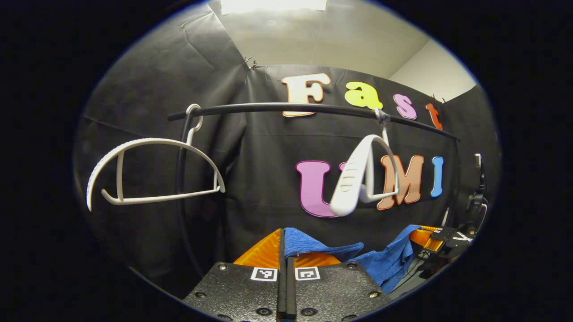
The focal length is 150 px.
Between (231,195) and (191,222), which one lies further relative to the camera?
(231,195)

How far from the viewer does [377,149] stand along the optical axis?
1.869 feet

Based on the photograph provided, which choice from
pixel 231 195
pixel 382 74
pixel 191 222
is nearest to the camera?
pixel 191 222

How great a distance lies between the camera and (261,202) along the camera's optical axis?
1.976ft

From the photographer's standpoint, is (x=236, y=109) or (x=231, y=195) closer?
(x=236, y=109)

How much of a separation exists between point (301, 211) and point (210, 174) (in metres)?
0.402

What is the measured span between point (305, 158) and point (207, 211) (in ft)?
1.542

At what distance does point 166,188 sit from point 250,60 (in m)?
1.025

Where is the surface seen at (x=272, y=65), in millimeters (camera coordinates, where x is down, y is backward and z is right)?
(-756, -754, -92)

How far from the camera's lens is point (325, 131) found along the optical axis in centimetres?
62.2

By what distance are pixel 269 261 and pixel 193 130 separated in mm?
249

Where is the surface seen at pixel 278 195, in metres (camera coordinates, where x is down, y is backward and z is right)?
(0.159, -0.605, -0.034)

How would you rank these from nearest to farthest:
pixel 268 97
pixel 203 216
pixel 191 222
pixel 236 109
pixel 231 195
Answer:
pixel 236 109, pixel 191 222, pixel 203 216, pixel 231 195, pixel 268 97

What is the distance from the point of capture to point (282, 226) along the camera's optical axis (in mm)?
580

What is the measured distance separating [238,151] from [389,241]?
93.5cm

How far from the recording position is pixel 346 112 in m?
0.224

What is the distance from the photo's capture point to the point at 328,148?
612 millimetres

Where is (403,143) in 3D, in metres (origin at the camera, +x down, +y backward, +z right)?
(-0.121, -0.563, 0.616)

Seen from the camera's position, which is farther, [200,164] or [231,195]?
[231,195]

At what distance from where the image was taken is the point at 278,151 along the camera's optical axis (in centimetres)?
63.5

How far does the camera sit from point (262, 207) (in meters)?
0.599

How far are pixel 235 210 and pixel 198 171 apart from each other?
0.311 metres

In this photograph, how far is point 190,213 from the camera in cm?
34.4
